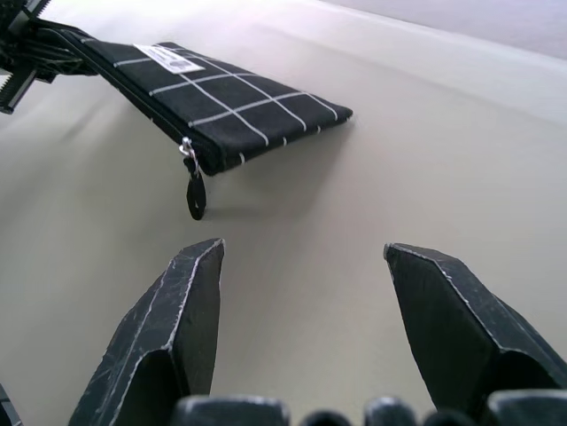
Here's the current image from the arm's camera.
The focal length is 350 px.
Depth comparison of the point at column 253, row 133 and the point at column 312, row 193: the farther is the point at column 312, row 193.
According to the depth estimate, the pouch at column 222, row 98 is 21 cm from the camera.
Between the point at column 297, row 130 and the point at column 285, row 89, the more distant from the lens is the point at column 285, row 89.
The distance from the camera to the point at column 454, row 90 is 23 cm.
